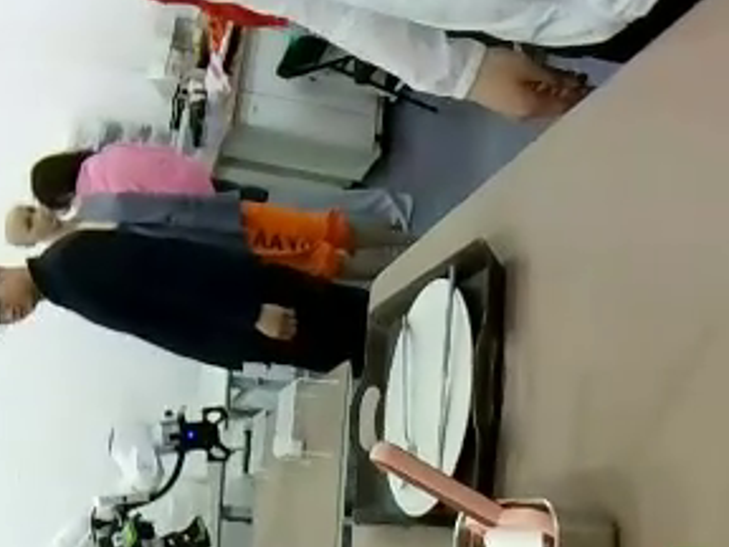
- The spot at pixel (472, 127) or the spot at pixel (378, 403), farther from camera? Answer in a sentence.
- It's the spot at pixel (472, 127).
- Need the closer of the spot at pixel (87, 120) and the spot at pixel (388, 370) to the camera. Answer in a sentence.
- It looks like the spot at pixel (388, 370) is nearer.
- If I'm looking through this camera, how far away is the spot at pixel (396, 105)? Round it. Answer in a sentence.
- It's 14 ft away.
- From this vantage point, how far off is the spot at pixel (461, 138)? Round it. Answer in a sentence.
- The camera is 11 ft from the spot at pixel (461, 138).
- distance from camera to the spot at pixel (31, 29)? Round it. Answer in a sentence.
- It's about 15 ft away.
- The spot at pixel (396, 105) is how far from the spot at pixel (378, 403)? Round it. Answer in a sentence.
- I get 11 ft.
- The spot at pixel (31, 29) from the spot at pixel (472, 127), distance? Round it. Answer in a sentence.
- It comes to 9 ft.
